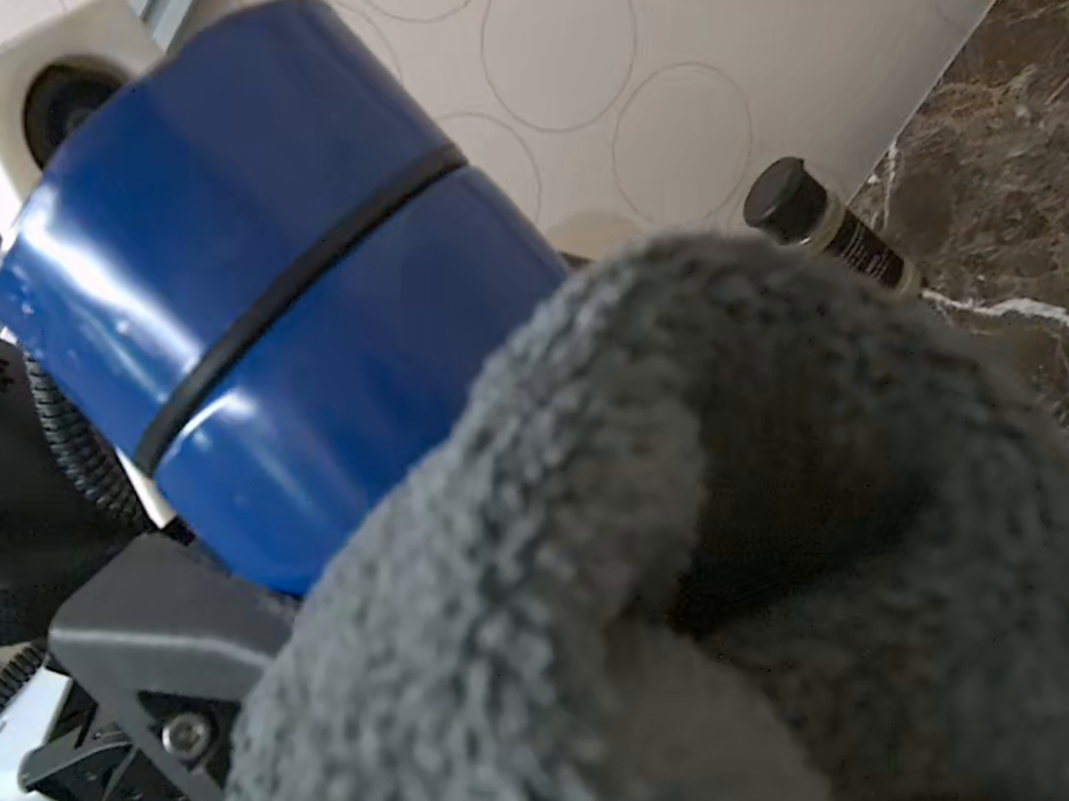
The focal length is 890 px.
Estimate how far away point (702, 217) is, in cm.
64.1
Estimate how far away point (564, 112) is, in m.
0.59
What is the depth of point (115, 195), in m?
0.10
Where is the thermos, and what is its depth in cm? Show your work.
Location: (273, 290)
Edge pixels: (107, 437), (437, 127)
Size in pixels = √((437 - 107)² + (437 - 127)²) = 453 px
Physical size ≈ 5.4 cm
Depth = focal length · physical size / size in pixels = 890 · 5.4 / 453 = 10.6 cm
